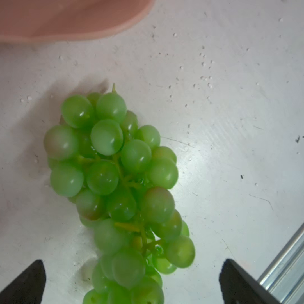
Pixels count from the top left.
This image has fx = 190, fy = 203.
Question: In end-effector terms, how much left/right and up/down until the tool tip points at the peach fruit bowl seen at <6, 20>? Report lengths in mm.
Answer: 57 to the left, 105 up

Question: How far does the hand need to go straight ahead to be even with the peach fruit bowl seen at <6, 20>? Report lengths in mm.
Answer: 47

